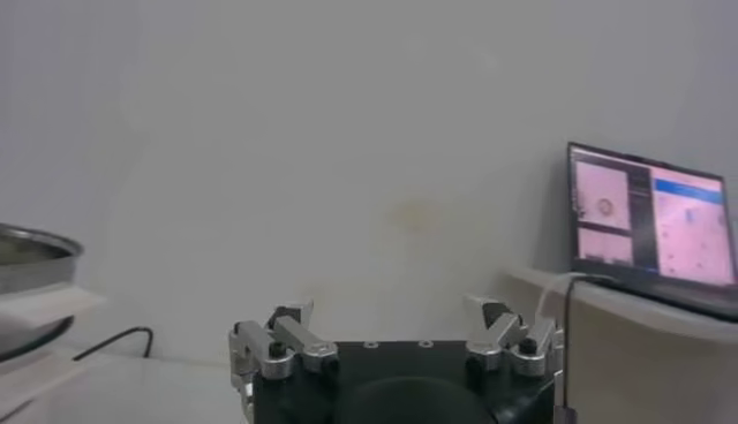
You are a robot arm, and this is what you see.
Q1. Tell me how far into the scene the laptop screen at pixel (649, 217) sits, measured from the camera.
A1. Somewhere near 734 millimetres.

Q2. please estimate depth for pixel (211, 74)
A2. It's roughly 653 millimetres from the lens.

Q3. How much distance lies between the laptop screen at pixel (649, 217) and pixel (211, 74), point to point?
A3. It's about 853 millimetres.

Q4. How far does pixel (21, 377) lie from the point of view of this shot?
A4. 290 millimetres.

Q5. Could you estimate how far pixel (578, 311) is from the camera?
A5. 508 millimetres, roughly.

Q6. From the camera, how far is pixel (115, 23)?
A6. I'd estimate 626 millimetres.

